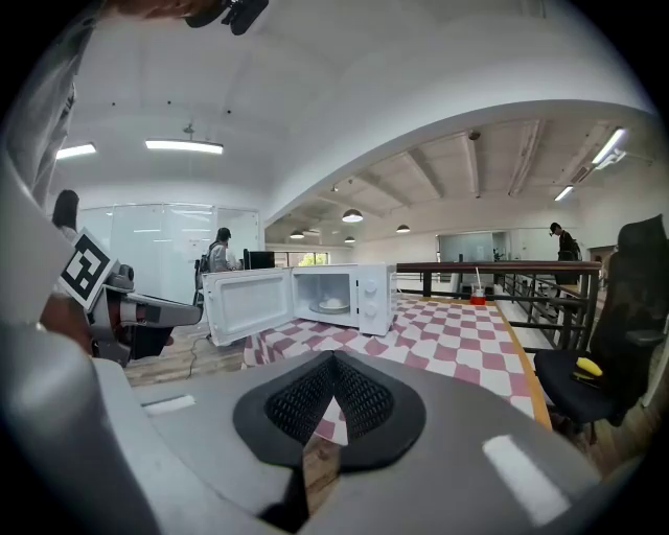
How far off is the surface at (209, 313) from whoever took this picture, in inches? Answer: It's about 16.9 in away.
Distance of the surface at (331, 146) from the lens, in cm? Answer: 178.3 cm, roughly.
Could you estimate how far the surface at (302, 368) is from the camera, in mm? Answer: I'd say 83 mm.
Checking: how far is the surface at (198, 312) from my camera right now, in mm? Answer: It's 169 mm away.
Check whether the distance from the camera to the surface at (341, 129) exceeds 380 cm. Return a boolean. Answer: False
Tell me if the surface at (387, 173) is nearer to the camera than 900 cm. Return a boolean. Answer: True
